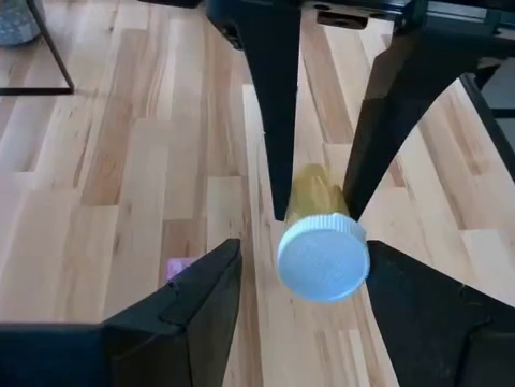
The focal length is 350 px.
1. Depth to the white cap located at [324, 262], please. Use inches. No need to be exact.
The z-distance from the camera to the white cap located at [324, 262] is 4 in.
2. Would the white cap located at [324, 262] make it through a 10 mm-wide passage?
no
